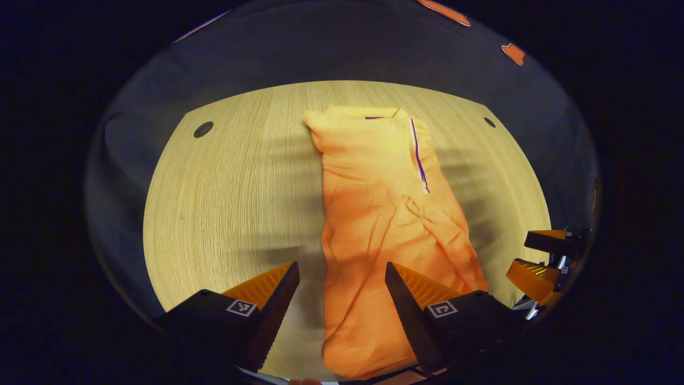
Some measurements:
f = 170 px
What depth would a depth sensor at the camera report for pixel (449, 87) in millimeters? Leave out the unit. 390
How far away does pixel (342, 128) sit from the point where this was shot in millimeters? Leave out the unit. 256
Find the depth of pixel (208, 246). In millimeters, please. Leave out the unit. 183
